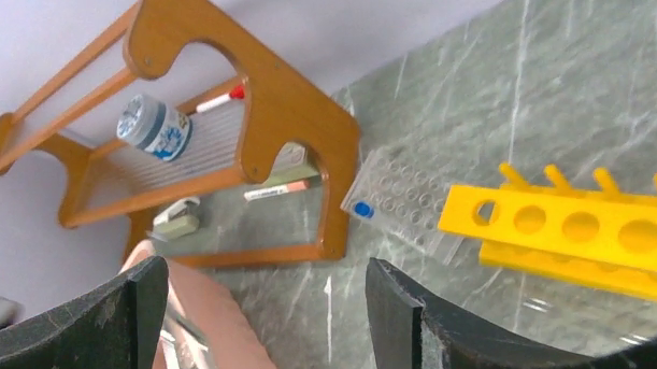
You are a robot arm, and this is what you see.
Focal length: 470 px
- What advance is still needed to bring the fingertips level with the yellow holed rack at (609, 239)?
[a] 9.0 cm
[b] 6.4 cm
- a
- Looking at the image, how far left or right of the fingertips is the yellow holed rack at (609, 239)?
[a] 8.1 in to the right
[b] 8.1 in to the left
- a
